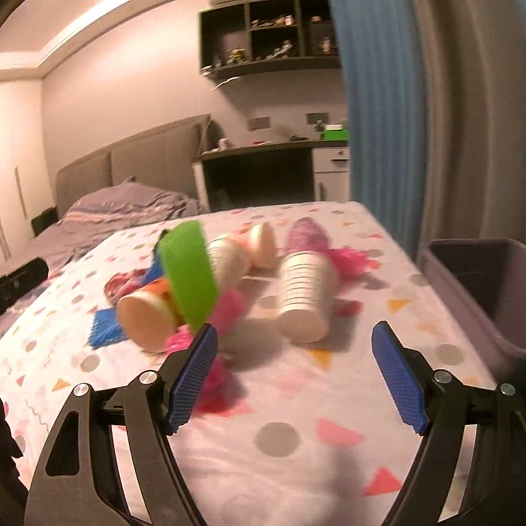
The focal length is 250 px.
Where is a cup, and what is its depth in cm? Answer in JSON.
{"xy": [307, 274], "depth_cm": 25.0}
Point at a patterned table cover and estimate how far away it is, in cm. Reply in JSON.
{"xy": [305, 439], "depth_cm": 15.5}
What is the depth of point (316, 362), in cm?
22.4
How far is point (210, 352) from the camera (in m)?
0.099
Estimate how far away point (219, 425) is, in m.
0.167
